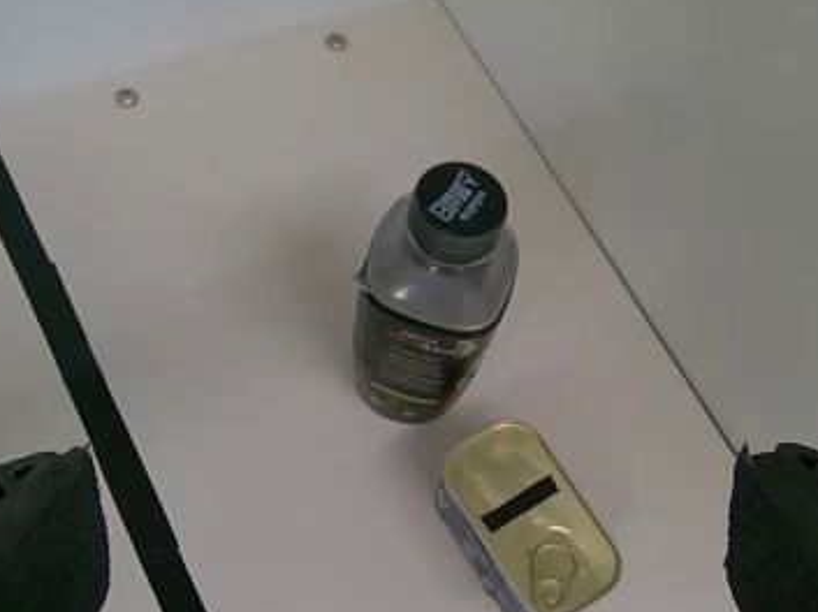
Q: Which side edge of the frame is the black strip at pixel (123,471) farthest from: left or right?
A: right
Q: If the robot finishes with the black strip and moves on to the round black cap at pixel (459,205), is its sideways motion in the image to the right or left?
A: right
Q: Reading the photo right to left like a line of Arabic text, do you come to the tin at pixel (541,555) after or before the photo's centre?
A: before
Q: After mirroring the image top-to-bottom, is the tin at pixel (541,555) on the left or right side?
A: right
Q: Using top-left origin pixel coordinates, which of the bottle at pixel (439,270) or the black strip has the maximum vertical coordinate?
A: the black strip
